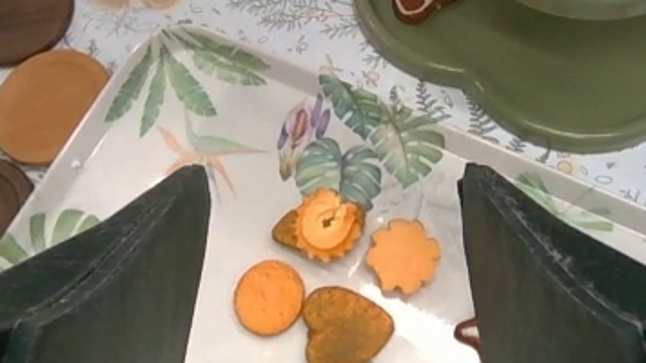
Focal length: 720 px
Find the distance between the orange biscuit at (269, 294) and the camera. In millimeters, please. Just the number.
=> 421
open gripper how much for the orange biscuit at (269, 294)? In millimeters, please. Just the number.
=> 41
